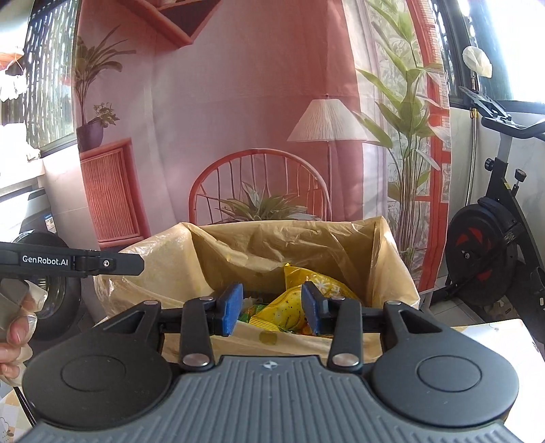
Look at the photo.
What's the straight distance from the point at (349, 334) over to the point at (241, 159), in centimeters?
Roughly 62.6 centimeters.
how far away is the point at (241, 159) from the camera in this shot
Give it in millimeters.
Roughly 651 millimeters.
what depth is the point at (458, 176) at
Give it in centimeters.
Roughly 104.2 centimeters.
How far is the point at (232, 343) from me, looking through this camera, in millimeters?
Roughly 144 millimeters.
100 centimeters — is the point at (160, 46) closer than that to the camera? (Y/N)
Y.
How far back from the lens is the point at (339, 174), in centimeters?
Roughly 69.4 centimeters.
